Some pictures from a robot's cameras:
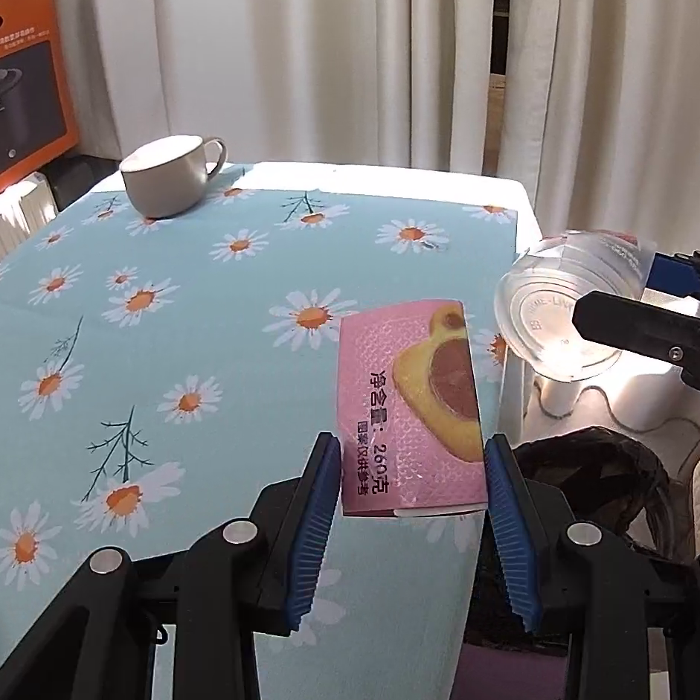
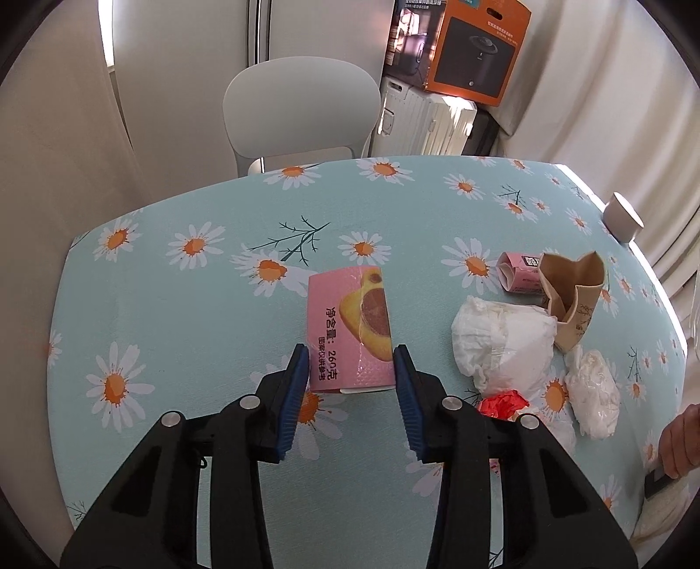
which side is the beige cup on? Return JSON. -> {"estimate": "right"}
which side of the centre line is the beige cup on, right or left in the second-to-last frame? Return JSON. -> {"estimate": "left"}
